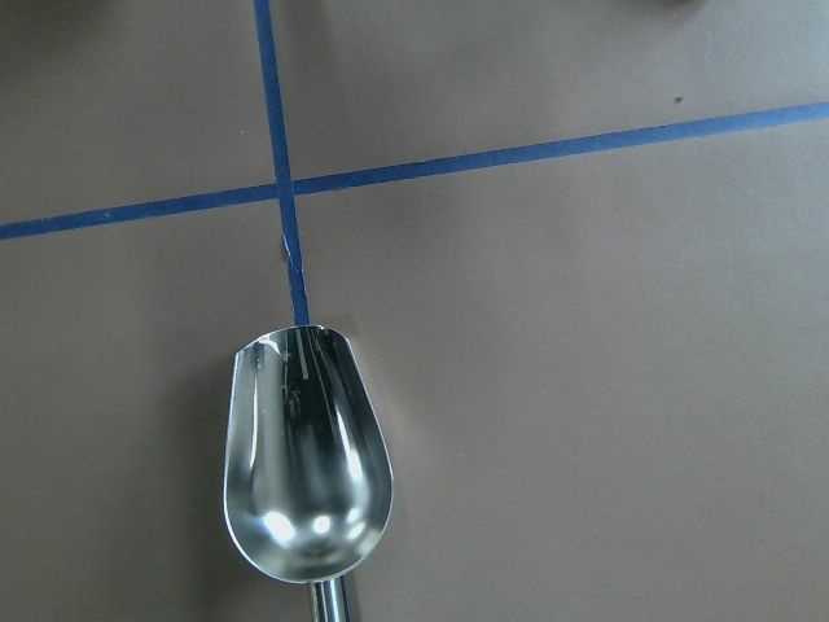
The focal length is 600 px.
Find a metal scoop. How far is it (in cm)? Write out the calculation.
Position in the image: (306, 459)
Endpoints: (308, 325), (308, 582)
Size in the image = 582 - 325 = 257 px
Physical size ~ 14.7 cm
Distance = focal length * physical size / size in the image = 600 * 14.7 / 257 = 34.3 cm
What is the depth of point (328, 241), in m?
0.386
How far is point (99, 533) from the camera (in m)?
0.385
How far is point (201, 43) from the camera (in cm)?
39.3
